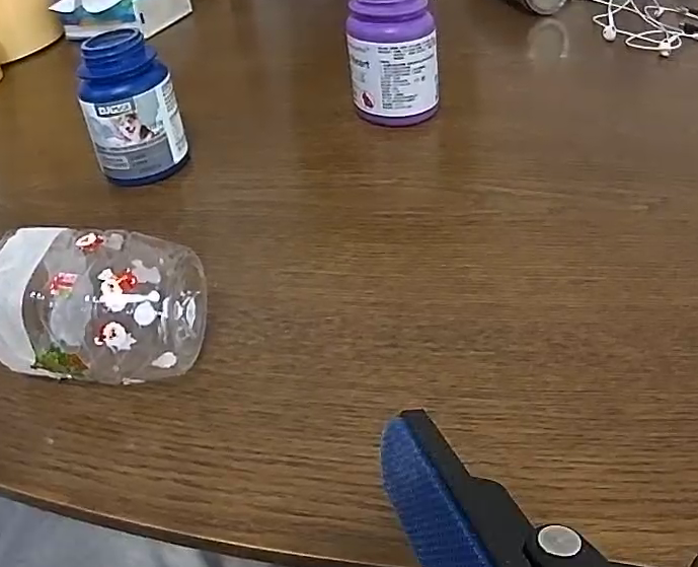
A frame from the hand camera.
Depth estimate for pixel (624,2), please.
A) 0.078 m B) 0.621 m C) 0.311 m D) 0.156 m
B)
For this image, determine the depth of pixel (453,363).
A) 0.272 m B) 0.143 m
A)
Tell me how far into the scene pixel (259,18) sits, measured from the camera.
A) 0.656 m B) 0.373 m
A)
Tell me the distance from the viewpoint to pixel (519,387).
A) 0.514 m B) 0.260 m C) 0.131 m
B)
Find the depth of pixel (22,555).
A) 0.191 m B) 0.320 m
B)
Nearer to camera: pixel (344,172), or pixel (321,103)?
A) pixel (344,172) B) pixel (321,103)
A)
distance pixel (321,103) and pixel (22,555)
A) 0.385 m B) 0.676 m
A)
